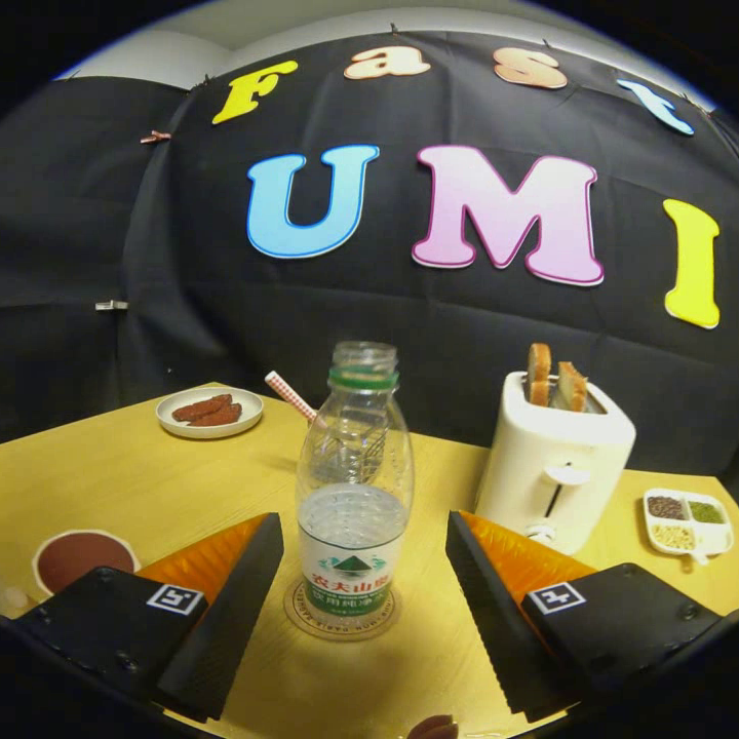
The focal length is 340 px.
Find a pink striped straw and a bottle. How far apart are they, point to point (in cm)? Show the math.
Pink striped straw: pixel (280, 386), depth ≈ 33.9 cm
Bottle: pixel (357, 465), depth ≈ 14.2 cm
Gap across the image ≈ 9.4 cm
Depth gap = 33.9 - 14.2 = 19.7 cm
Total distance = √(gap across the image² + depth gap²) = √(9.4² + 19.7²) = 21.8 cm
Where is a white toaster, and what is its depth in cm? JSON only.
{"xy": [558, 455], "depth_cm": 22.5}
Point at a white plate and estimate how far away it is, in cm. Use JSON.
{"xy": [221, 429], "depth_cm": 50.3}
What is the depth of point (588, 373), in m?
0.49
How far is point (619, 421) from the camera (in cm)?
22.4
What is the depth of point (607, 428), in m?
0.22
